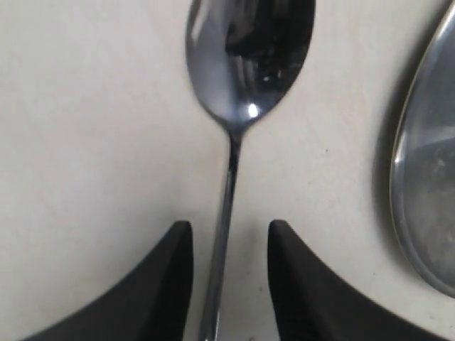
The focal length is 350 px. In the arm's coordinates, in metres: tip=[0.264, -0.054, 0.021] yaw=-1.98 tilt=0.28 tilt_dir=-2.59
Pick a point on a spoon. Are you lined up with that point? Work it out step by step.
Spoon: pixel (247, 45)
Spot straight below the gripper: (217, 206)
Error right in the picture: about 0.010 m
Error up in the picture: about 0.062 m
Picture right, in the arm's axes = (cos(yaw), sin(yaw)) = (cos(-1.98), sin(-1.98)) = (-0.398, -0.917)
Picture up, in the arm's axes = (-sin(yaw), cos(yaw)) = (0.917, -0.398)
Move = error right * picture right + error up * picture up = 0.010 * (-0.398, -0.917) + 0.062 * (0.917, -0.398) = (0.053, -0.034) m
New position = tip + move = (0.264, -0.054) + (0.053, -0.034) = (0.317, -0.088) m
Distance to move = sqrt(0.053^2 + (-0.034)^2) = 0.063 m
Lined up (within 0.02 m)? 0.063 >= 0.02, so no
